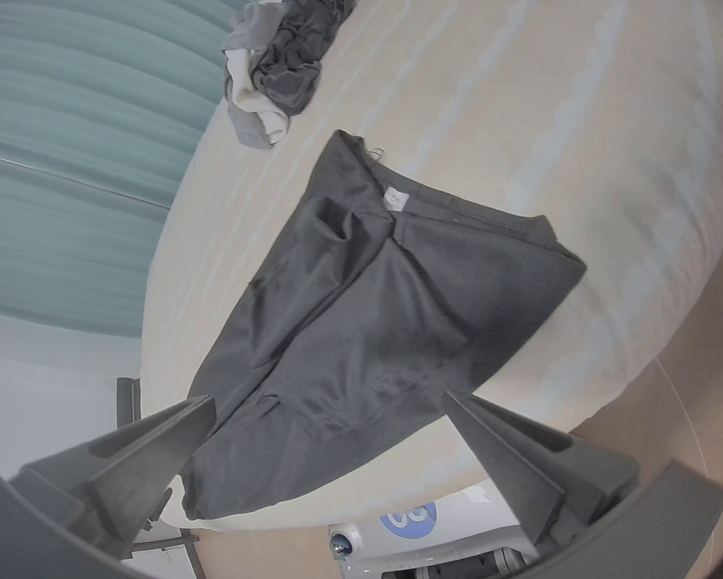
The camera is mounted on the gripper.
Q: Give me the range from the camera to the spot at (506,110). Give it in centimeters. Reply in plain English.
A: The spot at (506,110) appears at a camera distance of 12.4 cm.
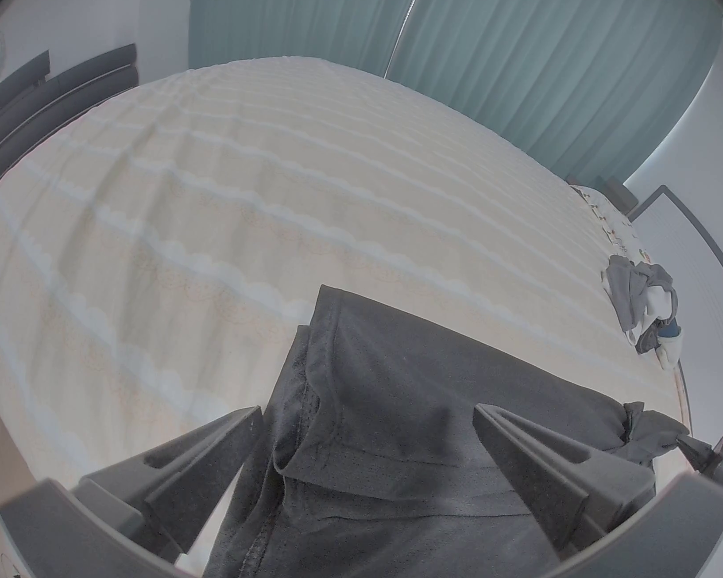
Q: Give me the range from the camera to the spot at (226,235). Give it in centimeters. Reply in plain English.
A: The spot at (226,235) appears at a camera distance of 15.6 cm.
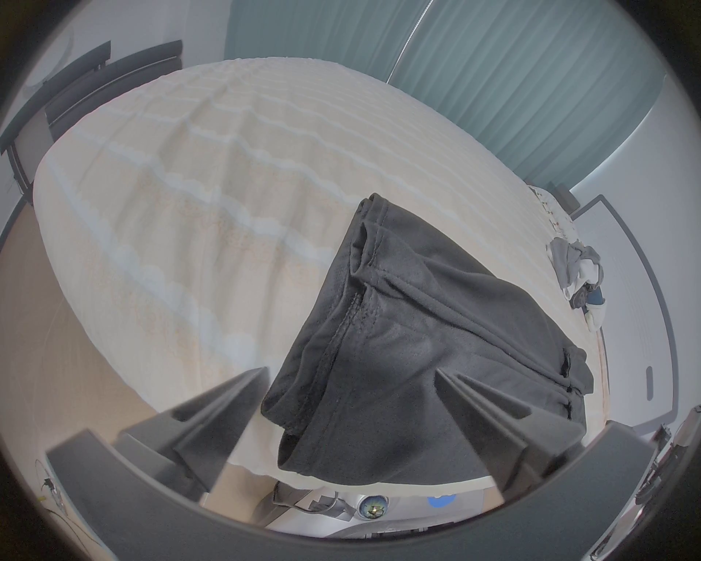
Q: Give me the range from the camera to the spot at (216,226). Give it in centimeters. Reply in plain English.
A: The spot at (216,226) appears at a camera distance of 10.9 cm.
